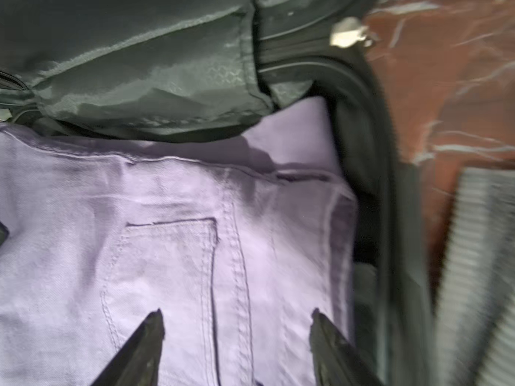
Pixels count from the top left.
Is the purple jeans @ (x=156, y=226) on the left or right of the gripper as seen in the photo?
left
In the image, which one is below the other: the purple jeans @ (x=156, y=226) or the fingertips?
the fingertips
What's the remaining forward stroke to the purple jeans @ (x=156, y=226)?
~117 millimetres
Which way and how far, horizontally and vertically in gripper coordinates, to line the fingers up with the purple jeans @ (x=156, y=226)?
64 millimetres to the left, then 43 millimetres down
